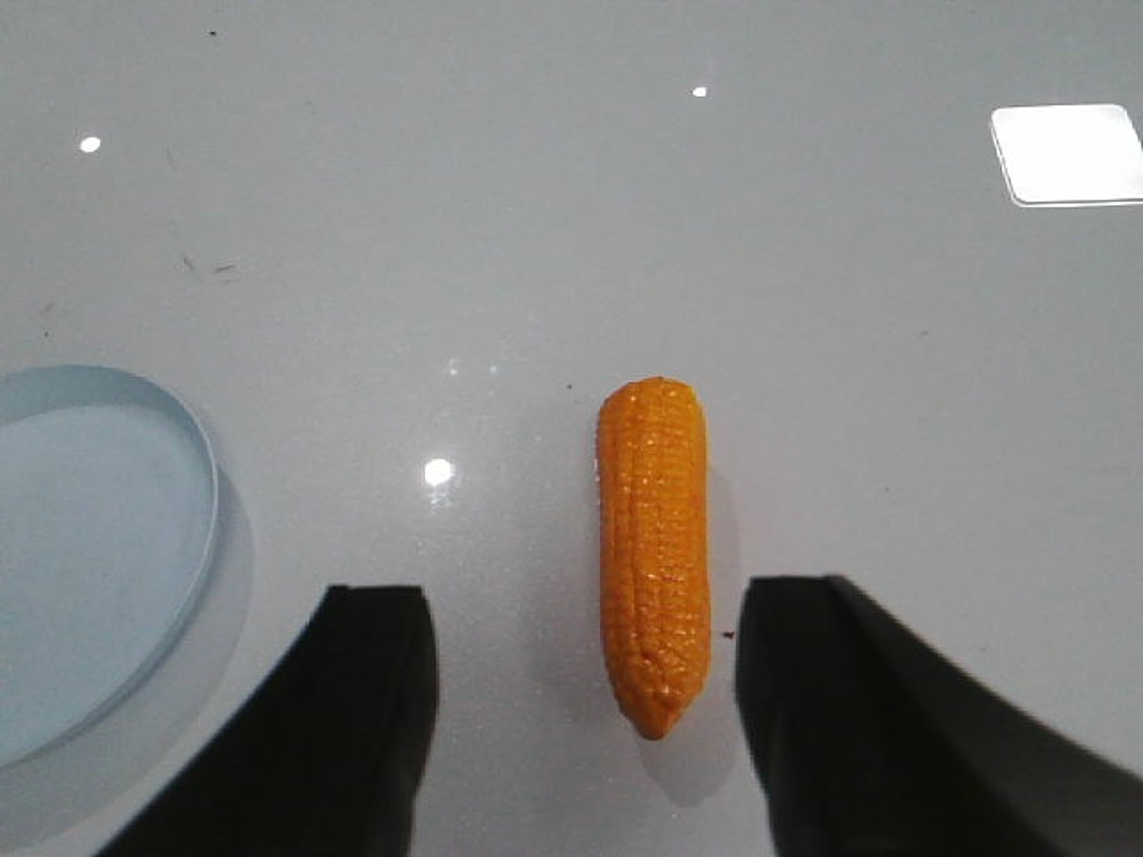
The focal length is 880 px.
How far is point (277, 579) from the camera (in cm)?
36.2
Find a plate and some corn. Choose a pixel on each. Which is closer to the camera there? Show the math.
Plate: at (109, 474), depth ≈ 39.6 cm
Corn: at (652, 432), depth ≈ 33.0 cm
Compare the depths: 33.0 < 39.6
Answer: corn
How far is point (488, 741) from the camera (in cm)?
31.9
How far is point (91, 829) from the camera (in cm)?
31.4
